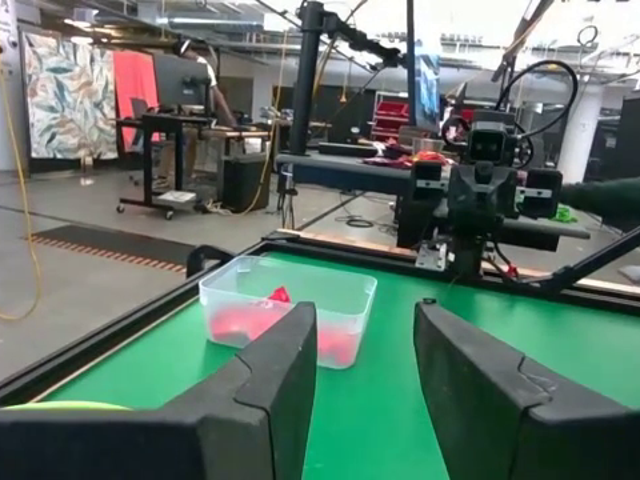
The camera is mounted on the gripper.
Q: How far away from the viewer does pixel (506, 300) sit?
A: Depth: 660 mm.
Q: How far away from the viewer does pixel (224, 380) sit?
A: Depth: 66 mm.
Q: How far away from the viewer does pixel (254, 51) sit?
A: Depth: 5705 mm.
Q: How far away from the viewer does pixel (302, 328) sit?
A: Depth: 87 mm.
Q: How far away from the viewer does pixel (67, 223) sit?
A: Depth: 3702 mm.
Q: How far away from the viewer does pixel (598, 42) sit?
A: Depth: 4856 mm.
